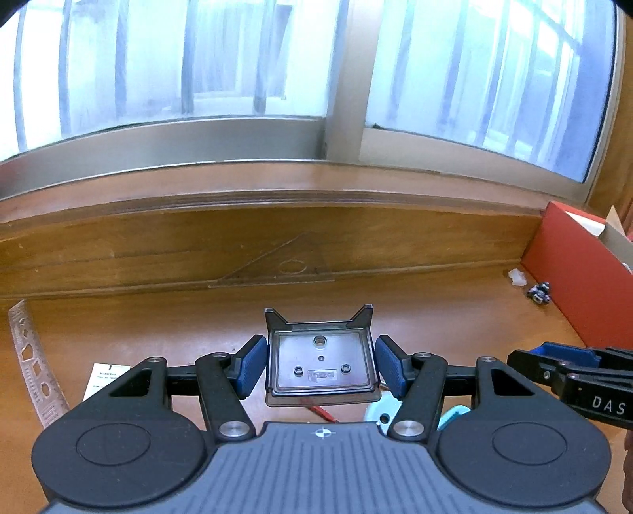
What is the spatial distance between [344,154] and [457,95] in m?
0.340

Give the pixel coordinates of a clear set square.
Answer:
[285, 265]

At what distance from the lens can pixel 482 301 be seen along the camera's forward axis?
1.077 ft

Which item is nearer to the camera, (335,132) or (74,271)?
(74,271)

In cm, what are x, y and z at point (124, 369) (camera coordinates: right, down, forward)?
(-16.3, 8.2, 19.2)

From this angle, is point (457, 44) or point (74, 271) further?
point (457, 44)

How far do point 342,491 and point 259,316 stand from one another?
0.236 m

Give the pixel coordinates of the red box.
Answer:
[582, 277]

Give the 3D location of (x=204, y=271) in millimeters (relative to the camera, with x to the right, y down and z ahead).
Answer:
(-119, 3, 281)

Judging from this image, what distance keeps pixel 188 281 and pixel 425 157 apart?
1.138 feet

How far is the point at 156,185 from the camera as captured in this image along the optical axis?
0.259m

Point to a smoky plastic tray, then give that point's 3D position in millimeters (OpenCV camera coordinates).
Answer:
(321,362), at (-2, 42, 129)

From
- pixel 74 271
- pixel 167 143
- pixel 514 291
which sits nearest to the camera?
pixel 74 271

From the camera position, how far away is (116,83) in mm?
321

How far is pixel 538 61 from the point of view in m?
0.442

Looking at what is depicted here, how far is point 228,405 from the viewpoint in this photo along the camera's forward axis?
68 millimetres

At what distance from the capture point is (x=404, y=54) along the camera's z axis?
41.3 cm

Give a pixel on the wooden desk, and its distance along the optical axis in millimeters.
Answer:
(158, 320), 243 millimeters

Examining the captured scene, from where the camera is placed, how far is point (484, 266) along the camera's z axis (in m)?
0.390

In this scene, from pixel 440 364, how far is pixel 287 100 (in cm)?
45.6

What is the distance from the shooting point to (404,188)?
32.0 centimetres
